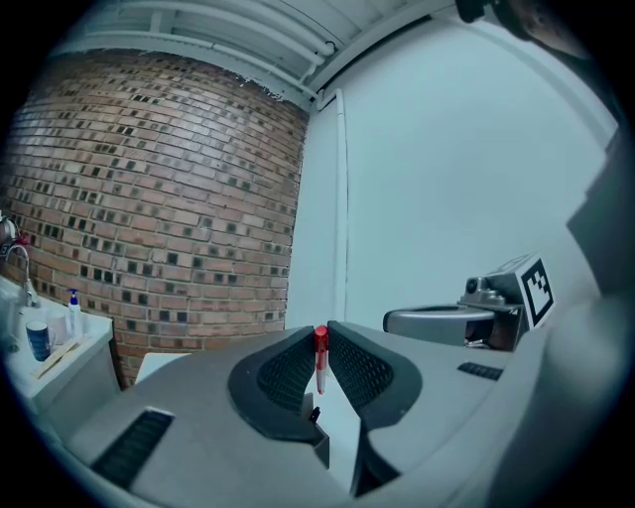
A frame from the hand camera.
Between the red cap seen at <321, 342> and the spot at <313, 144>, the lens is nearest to the red cap seen at <321, 342>.
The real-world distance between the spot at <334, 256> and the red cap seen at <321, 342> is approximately 19.0 inches.
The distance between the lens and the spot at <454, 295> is 10.9 inches.
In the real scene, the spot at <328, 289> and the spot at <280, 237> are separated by 16.3 inches, point to point.
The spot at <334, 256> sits 22.8 inches from the camera.
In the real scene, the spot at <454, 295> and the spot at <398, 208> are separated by 11.3 inches, point to point.
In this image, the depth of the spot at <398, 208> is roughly 16.5 inches.
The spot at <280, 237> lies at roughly 31.9 inches from the camera.
